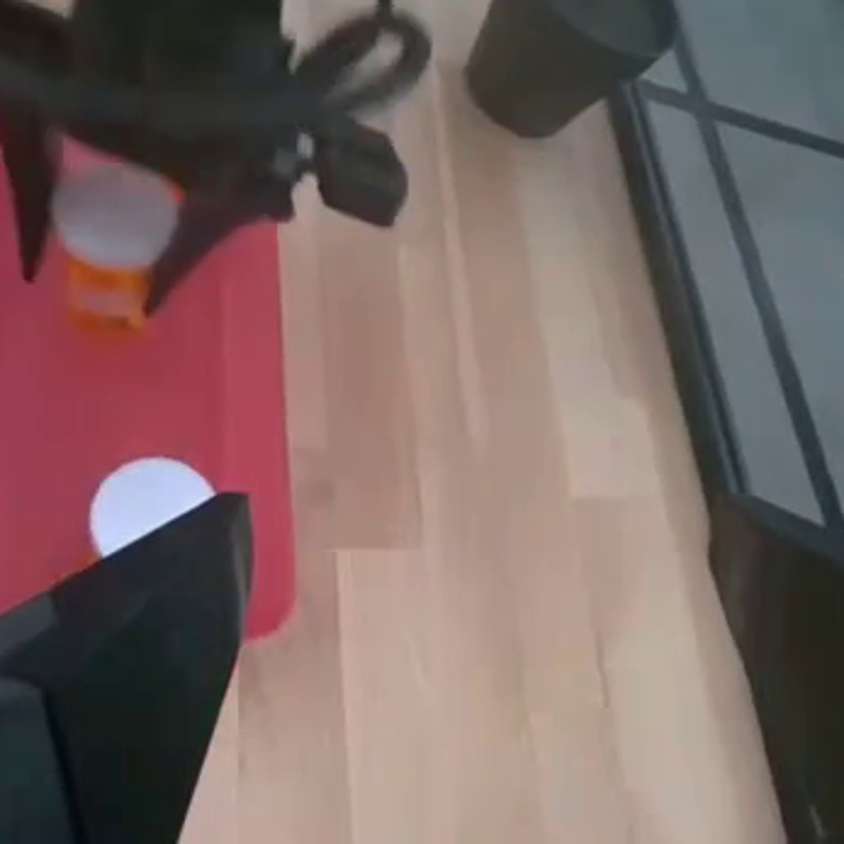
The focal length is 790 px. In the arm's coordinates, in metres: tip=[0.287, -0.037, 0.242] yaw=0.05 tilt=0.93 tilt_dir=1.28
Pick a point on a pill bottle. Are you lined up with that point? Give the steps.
Pill bottle: pixel (110, 256)
Going straight down, the gripper lands at: (162, 725)
Error right in the image ≈ -0.055 m
Error up in the image ≈ 0.149 m
Image right, in the arm's axes = (cos(yaw), sin(yaw)) = (cos(0.05), sin(0.05)) = (0.999, 0.050)
Image up, in the arm's axes = (-sin(yaw), cos(yaw)) = (-0.050, 0.999)
Move = error right × image right + error up × image up = -0.055 × (0.999, 0.050) + 0.149 × (-0.050, 0.999) = (-0.062, 0.146) m
Target = tip + move = (0.287, -0.037) + (-0.062, 0.146) = (0.225, 0.109) m
Distance to move = √((-0.062)² + 0.146²) = 0.159 m
Lined up (within 0.02 m)? 0.159 ≥ 0.02, so no
